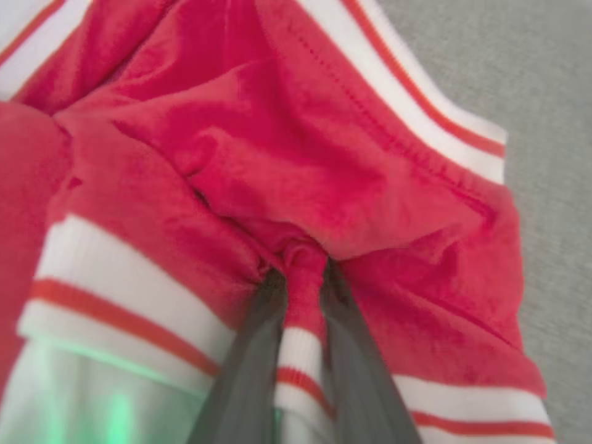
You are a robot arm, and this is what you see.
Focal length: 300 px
Under 20 cm from the camera, the surface at (537, 65)? Yes or no? yes
How far is the surface at (486, 60) to the surface at (479, 107)? Answer in centimetres. A rough figure will do. ~3 cm
how much farther is the surface at (479, 107) compared to the surface at (572, 308)
Answer in centimetres. A rough figure will do. The surface at (479, 107) sits 2 cm further back.
